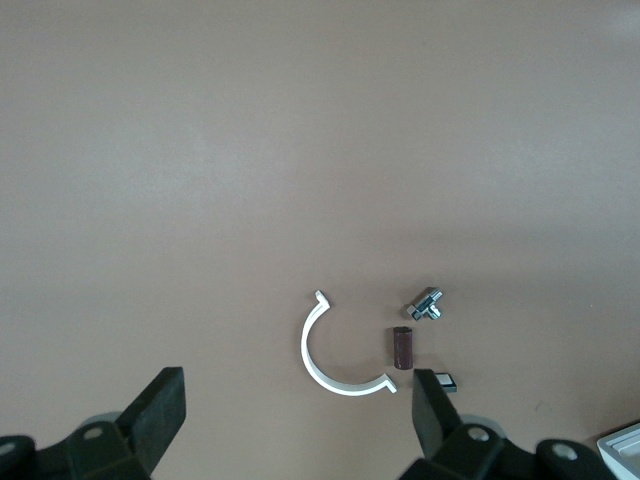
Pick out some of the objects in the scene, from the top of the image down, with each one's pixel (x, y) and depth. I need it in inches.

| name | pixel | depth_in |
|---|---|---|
| dark brown cylinder | [402, 335] | 23.5 |
| white curved plastic handle | [383, 381] | 24.2 |

